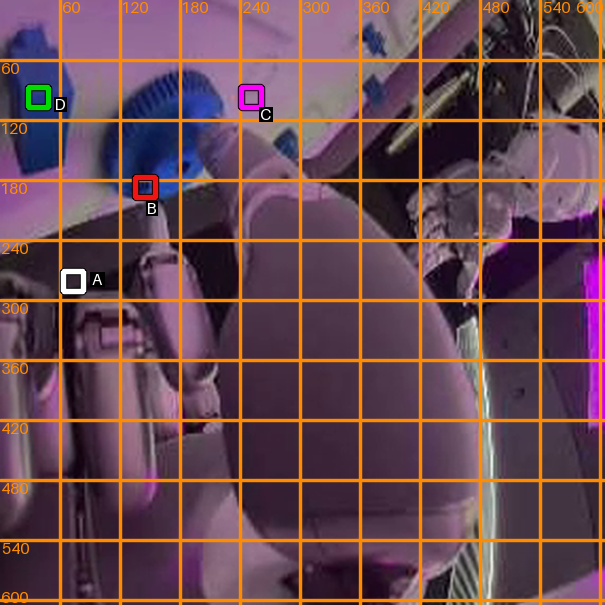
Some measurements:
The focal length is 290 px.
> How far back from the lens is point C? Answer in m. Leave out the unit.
0.153
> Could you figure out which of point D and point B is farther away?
point B
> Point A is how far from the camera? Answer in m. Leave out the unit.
0.172
